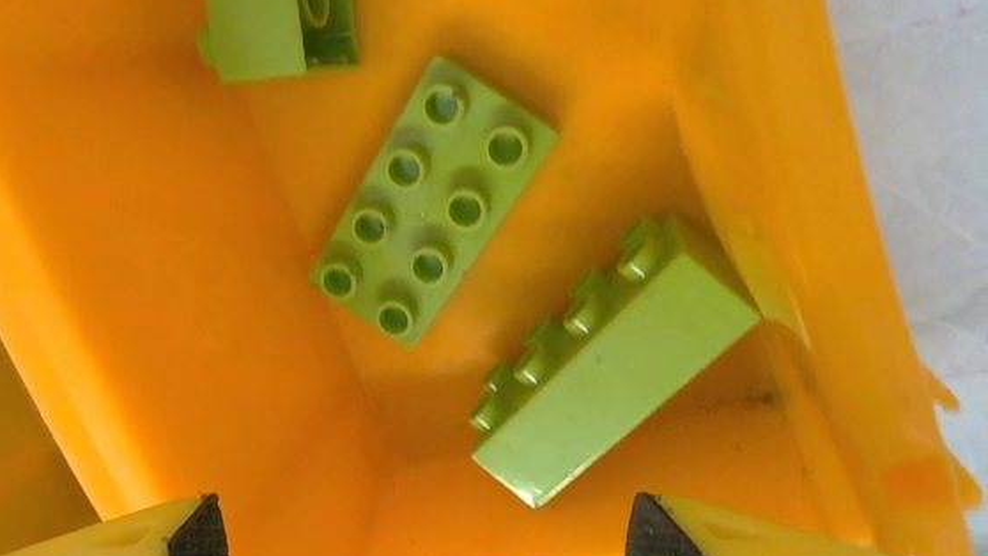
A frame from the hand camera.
> moving the gripper 20 cm forward: do the fingertips end up short of the lime green brick at (463, 153)?
No
> hey, in this photo is the lime green lego at (643, 326) on the left or right side of the orange bin at (135, 208)?
right
> Moving the orange bin at (135, 208) horizontally to reach the lime green brick at (463, 153): right or left?
right
> When the orange bin at (135, 208) is moved to the lime green lego at (643, 326), is the motion up or down in the image?
down
> Compared with the lime green brick at (463, 153), is the lime green lego at (643, 326) down or up in the picture?
down
> Would a 5.9 cm advance along the gripper axis move the fingertips beyond the level of the lime green lego at (643, 326)?
Yes
